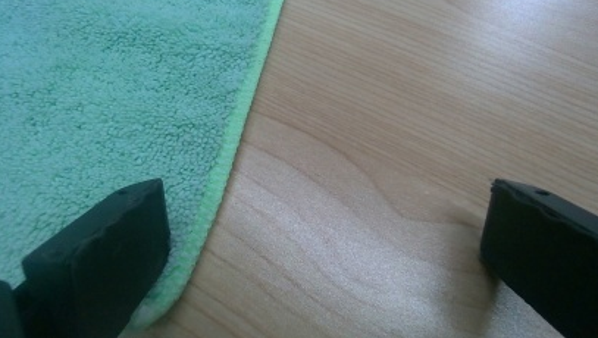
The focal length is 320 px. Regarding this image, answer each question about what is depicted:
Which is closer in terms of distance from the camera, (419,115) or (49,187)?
(49,187)

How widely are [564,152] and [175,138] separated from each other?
0.136 meters

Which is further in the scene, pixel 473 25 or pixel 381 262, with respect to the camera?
pixel 473 25

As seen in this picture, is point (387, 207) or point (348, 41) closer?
point (387, 207)

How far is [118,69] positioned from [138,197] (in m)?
0.068

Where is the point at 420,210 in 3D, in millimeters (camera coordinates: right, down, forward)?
(39, 13, 101)

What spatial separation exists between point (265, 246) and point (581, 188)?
10.4 centimetres

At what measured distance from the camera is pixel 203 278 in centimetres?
9.1

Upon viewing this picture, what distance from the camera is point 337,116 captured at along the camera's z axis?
0.117m

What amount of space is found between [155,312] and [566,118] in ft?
0.502

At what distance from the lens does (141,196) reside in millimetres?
74

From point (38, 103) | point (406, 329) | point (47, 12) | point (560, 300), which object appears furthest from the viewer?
point (47, 12)

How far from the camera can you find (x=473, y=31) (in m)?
0.139

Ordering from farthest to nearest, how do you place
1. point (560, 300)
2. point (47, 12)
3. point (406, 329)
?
point (47, 12) > point (406, 329) > point (560, 300)

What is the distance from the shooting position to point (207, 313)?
3.43 inches

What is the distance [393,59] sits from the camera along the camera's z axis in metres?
0.131

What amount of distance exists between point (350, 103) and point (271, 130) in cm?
3.2

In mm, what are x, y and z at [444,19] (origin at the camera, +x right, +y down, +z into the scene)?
(64, -66, 142)

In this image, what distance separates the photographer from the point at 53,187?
9.4 cm

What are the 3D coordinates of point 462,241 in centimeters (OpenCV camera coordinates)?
(4.9, 2.2, 9.7)

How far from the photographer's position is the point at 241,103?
0.119 meters

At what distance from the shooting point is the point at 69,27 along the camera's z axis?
130 millimetres

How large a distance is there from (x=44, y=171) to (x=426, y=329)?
4.77 inches
